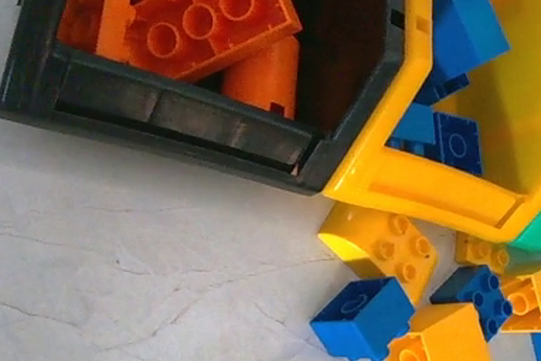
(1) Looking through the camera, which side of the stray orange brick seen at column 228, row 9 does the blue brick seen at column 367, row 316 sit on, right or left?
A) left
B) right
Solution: B
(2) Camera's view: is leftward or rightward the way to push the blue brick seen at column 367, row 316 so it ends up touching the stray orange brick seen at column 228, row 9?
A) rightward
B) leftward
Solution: B
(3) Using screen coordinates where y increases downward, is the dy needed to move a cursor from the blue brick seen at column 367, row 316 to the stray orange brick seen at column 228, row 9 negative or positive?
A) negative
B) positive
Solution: A
